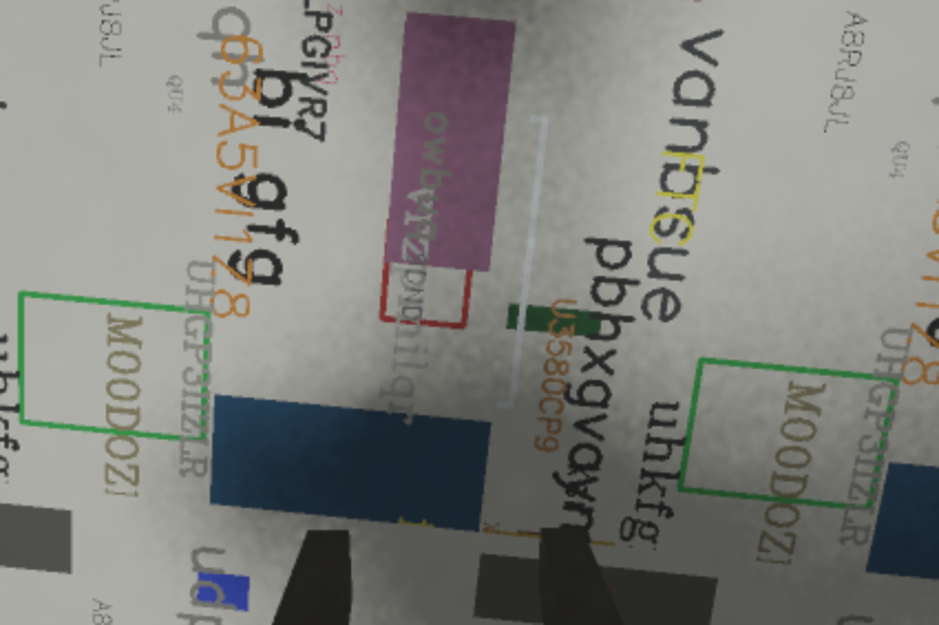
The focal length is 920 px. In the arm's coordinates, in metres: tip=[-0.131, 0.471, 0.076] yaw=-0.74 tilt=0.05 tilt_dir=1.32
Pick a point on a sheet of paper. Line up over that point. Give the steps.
Sheet of paper: pixel (542, 259)
Where the gripper would land: (448, 378)
Error right in the image ≈ 0.023 m
Error up in the image ≈ 0.029 m
Image right, in the arm's axes = (cos(yaw), sin(yaw)) = (cos(-0.74), sin(-0.74)) = (0.738, -0.674)
Image up, in the arm's axes = (-sin(yaw), cos(yaw)) = (0.674, 0.738)
Move = error right · image right + error up · image up = 0.023 · (0.738, -0.674) + 0.029 · (0.674, 0.738) = (0.037, 0.006) m
Goal = tip + move = (-0.131, 0.471) + (0.037, 0.006) = (-0.094, 0.477) m
Length of the move = √(0.037² + 0.006²) = 0.037 m
Already lined up (within 0.02 m)? 0.037 ≥ 0.02, so no
